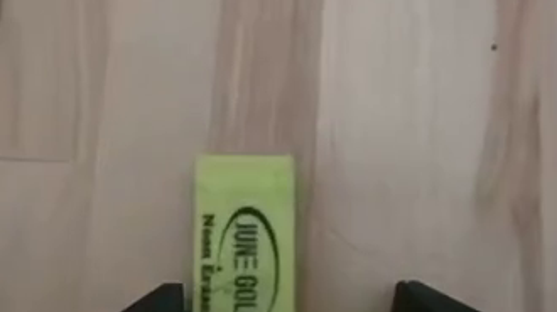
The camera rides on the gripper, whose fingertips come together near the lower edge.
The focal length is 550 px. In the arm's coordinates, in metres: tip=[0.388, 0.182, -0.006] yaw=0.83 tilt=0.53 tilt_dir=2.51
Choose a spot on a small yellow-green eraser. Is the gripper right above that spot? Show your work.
Small yellow-green eraser: at (245, 280)
Spot straight below the gripper: (288, 304)
Error right in the image ~ -0.008 m
Error up in the image ~ 0.004 m
Image right, in the arm's axes = (cos(yaw), sin(yaw)) = (cos(0.83), sin(0.83)) = (0.675, 0.738)
Image up, in the arm's axes = (-sin(yaw), cos(yaw)) = (-0.738, 0.675)
Move = error right * image right + error up * image up = -0.008 * (0.675, 0.738) + 0.004 * (-0.738, 0.675) = (-0.008, -0.003) m
Goal = tip + move = (0.388, 0.182) + (-0.008, -0.003) = (0.380, 0.179) m
Distance to move = sqrt((-0.008)**2 + (-0.003)**2) = 0.009 m
Lined up (within 0.02 m)? 0.009 < 0.02, so yes
